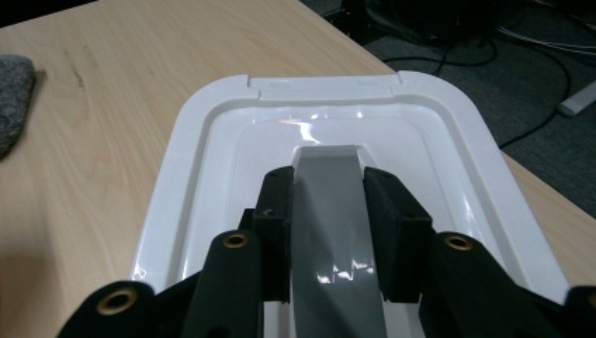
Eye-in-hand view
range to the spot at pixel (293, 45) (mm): 427
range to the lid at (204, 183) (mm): 161
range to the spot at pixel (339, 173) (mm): 100
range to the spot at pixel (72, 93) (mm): 373
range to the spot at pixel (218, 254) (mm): 65
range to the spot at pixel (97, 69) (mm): 397
